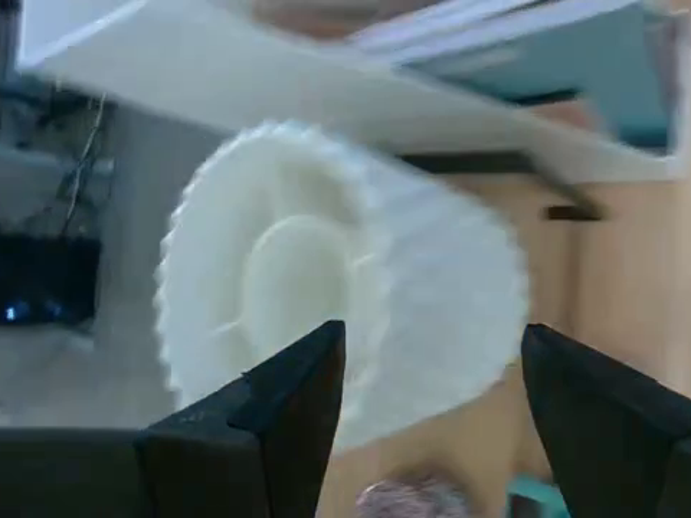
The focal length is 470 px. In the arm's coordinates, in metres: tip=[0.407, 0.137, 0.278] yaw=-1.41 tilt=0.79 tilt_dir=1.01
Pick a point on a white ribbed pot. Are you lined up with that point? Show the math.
White ribbed pot: pixel (321, 235)
Going straight down, the gripper lands at: (648, 334)
Error right in the picture ≈ -0.058 m
Error up in the picture ≈ 0.037 m
Picture right, in the arm's axes = (cos(yaw), sin(yaw)) = (cos(-1.41), sin(-1.41)) = (0.160, -0.987)
Picture up, in the arm's axes = (-sin(yaw), cos(yaw)) = (0.987, 0.160)
Move = error right × picture right + error up × picture up = -0.058 × (0.160, -0.987) + 0.037 × (0.987, 0.160) = (0.027, 0.063) m
New position = tip + move = (0.407, 0.137) + (0.027, 0.063) = (0.434, 0.200) m
Length of the move = √(0.027² + 0.063²) = 0.069 m
Lined up (within 0.02 m)? 0.069 ≥ 0.02, so no
